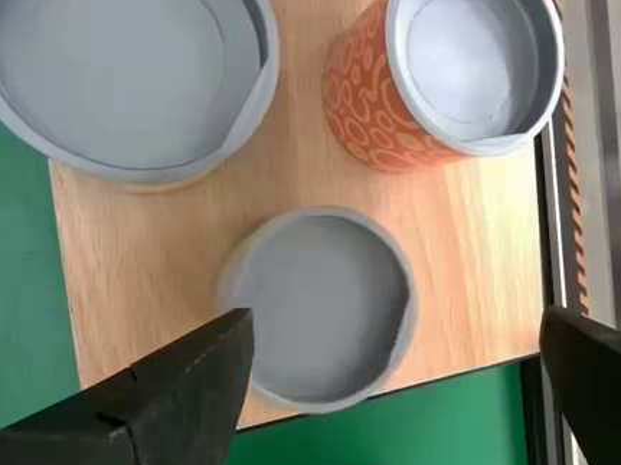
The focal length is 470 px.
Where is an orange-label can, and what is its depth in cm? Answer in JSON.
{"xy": [443, 77], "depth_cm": 13.6}
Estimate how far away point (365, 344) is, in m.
0.157
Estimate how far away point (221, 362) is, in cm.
8.6
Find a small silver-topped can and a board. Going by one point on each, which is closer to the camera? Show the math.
Small silver-topped can: at (324, 321), depth: about 15.2 cm
Board: at (484, 285), depth: about 21.1 cm
Comparison: 15.2 < 21.1
Answer: small silver-topped can
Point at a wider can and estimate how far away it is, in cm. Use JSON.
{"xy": [123, 77], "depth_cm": 10.4}
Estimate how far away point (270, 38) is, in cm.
11.1
